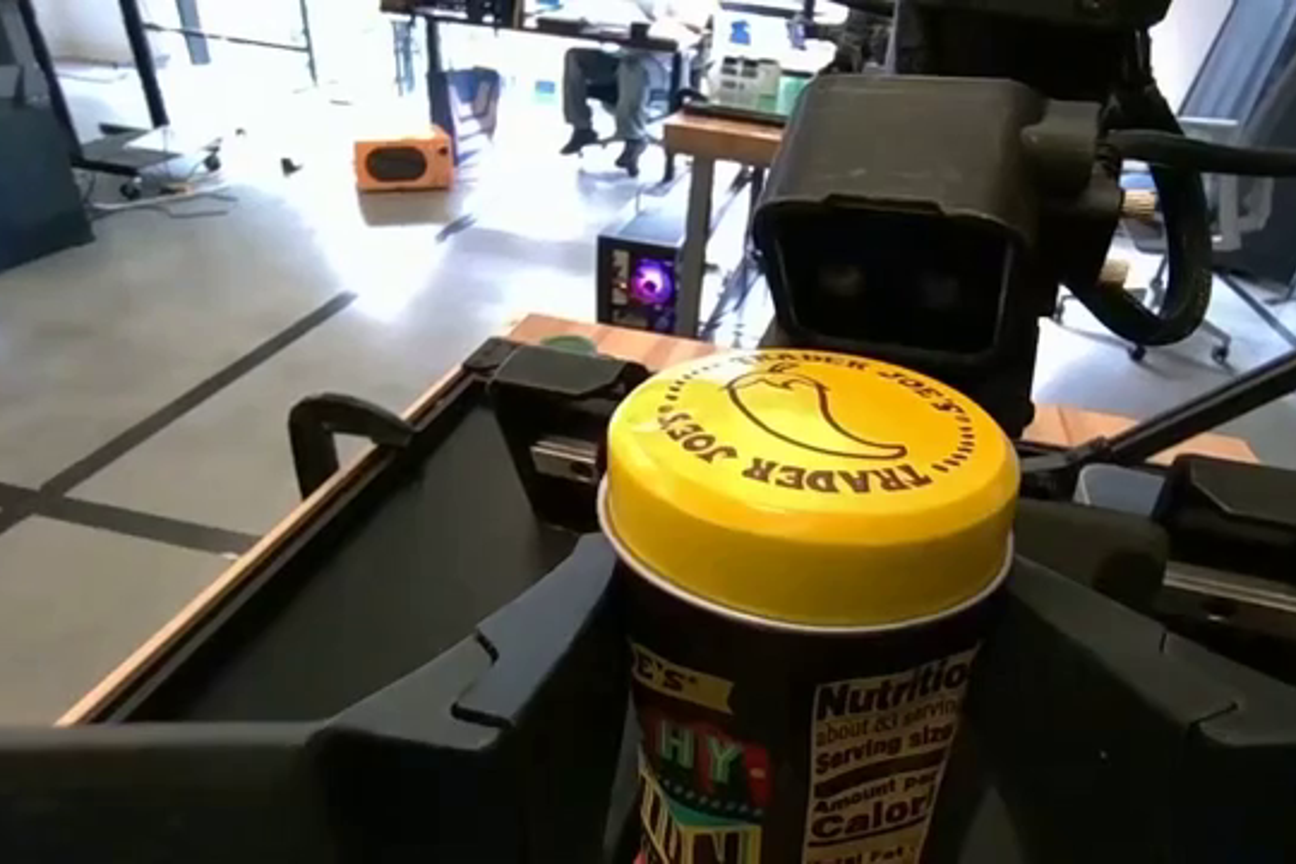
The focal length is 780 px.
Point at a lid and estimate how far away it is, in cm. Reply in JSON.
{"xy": [812, 471], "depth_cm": 8.2}
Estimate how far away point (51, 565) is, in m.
1.602
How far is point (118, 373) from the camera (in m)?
2.260
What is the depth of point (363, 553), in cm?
51.9
